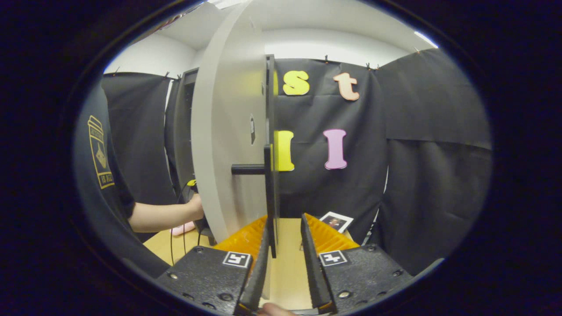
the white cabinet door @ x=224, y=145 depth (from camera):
101mm
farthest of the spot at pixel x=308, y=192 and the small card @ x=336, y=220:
the spot at pixel x=308, y=192
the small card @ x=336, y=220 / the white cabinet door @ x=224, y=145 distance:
534mm
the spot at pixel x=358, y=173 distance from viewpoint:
957mm
